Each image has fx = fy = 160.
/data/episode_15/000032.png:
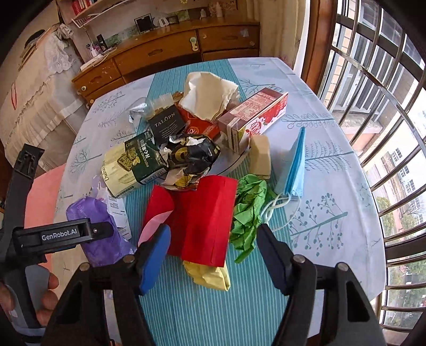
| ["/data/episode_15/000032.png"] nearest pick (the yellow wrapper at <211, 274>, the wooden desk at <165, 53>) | yellow wrapper |
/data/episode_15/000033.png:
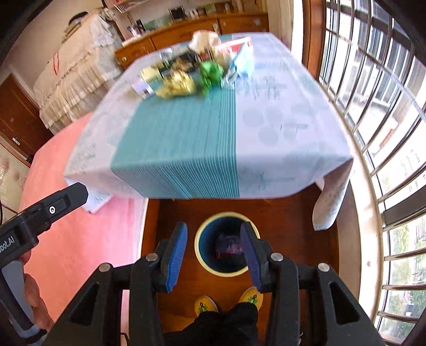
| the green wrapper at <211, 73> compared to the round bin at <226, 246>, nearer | green wrapper |
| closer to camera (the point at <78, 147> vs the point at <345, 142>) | point at <345, 142> |
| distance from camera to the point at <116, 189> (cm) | 33 |
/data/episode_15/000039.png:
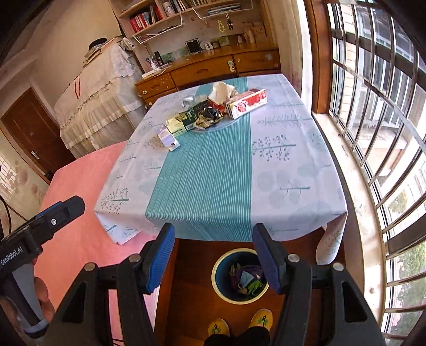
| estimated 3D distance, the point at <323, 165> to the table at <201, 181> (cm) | 26 |
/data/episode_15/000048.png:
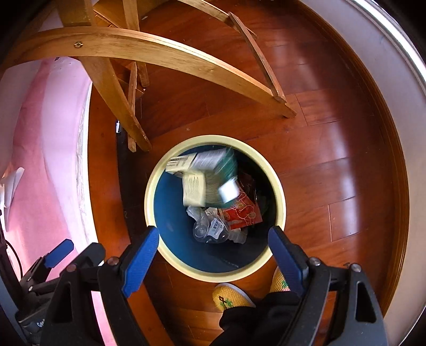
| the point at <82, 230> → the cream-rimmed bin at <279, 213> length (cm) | 41 |
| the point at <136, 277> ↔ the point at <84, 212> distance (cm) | 35 |
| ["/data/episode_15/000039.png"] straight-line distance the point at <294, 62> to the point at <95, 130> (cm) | 184 |
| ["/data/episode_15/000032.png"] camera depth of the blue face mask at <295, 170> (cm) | 17 |
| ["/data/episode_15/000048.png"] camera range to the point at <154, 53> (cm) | 15 |
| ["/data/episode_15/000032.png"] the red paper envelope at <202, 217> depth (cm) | 15 |
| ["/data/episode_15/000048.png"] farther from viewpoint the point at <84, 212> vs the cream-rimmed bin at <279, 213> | point at <84, 212> |
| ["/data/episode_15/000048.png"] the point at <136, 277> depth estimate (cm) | 7 |
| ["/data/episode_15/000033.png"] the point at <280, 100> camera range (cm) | 24 |
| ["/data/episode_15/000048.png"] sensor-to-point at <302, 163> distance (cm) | 43 |
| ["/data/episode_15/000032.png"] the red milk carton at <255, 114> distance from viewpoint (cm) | 20 |
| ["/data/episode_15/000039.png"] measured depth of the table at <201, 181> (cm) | 35 |
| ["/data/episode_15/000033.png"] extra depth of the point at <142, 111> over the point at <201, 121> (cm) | 6 |
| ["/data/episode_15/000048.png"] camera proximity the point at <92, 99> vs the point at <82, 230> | point at <82, 230> |
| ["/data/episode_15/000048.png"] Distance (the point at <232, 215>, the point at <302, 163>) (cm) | 27 |
